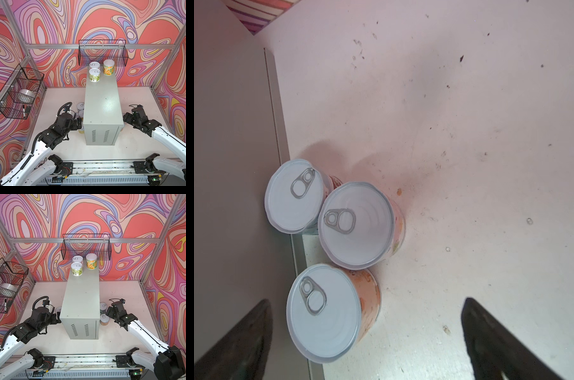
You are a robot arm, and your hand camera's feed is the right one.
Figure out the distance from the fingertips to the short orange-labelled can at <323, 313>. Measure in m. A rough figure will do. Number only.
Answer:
0.11
